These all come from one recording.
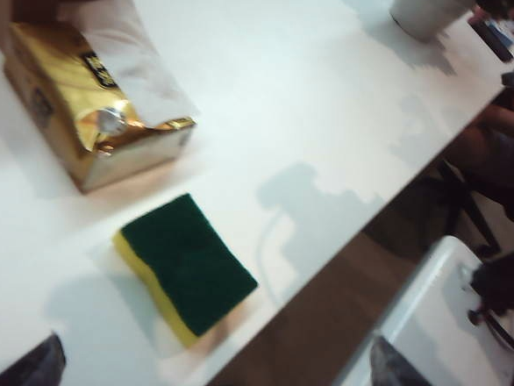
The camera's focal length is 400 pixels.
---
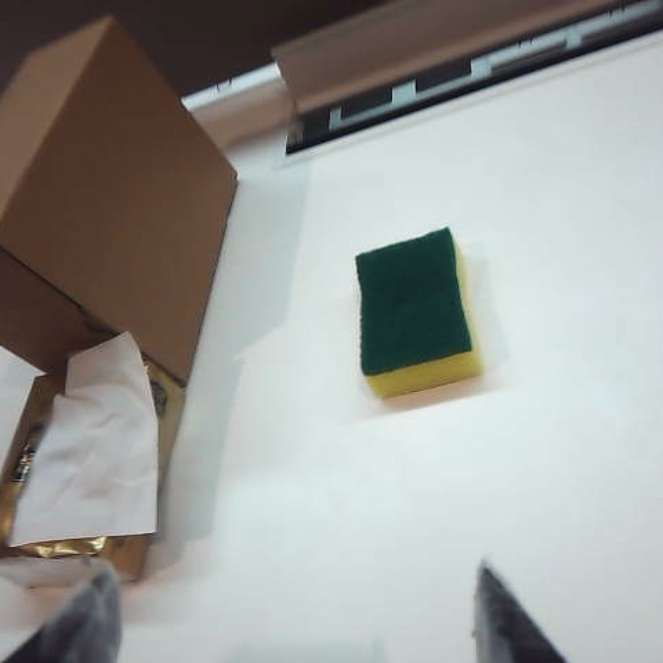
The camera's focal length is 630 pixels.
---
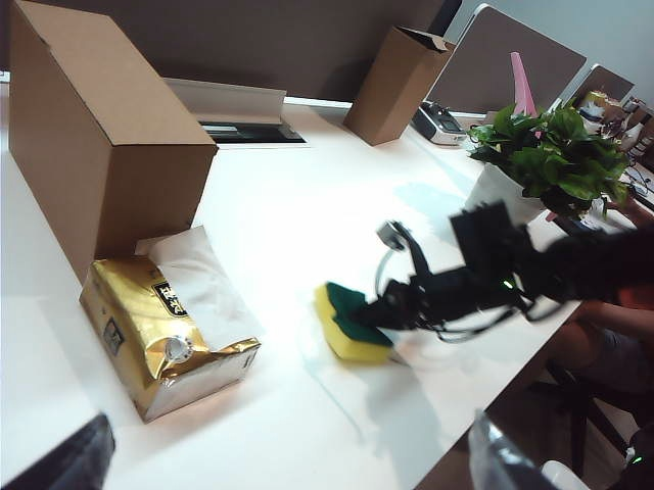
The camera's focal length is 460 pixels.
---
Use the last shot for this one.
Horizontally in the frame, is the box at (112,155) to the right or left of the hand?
Left
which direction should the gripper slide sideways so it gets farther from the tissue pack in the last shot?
Right
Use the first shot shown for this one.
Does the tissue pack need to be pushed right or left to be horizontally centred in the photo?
Right
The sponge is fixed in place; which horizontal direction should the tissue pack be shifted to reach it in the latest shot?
Right
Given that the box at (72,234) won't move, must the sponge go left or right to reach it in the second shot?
Left
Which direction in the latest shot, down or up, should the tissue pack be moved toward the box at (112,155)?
Up
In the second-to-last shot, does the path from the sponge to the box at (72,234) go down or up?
Up
